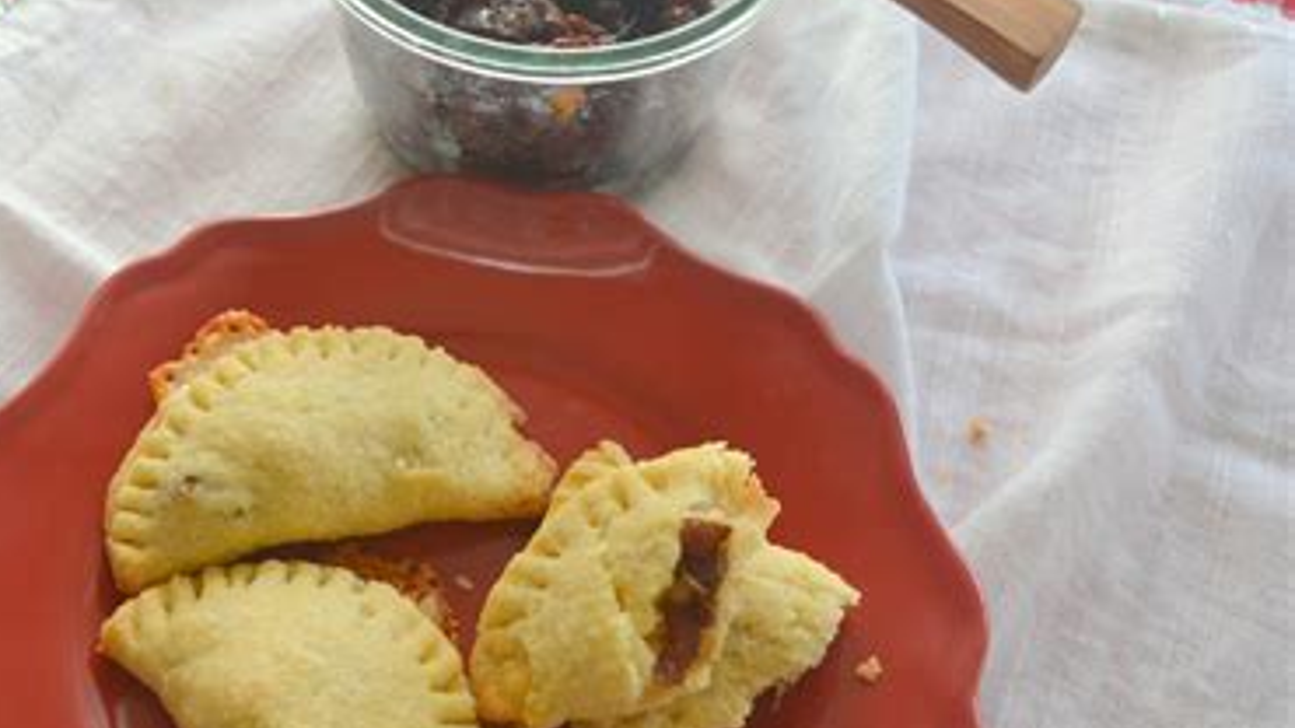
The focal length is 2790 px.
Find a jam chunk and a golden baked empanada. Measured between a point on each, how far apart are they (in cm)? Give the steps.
Jam chunk: pixel (691, 596), depth ≈ 60.5 cm
Golden baked empanada: pixel (313, 449), depth ≈ 62.7 cm
Difference across the image ≈ 8.9 cm
Depth difference = 62.7 − 60.5 = 2.2 cm
Distance = √(difference across the image² + depth difference²) = √(8.9² + 2.2²) = 9.2 cm
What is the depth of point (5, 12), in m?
0.739
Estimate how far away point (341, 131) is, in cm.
72.7
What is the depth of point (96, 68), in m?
0.732
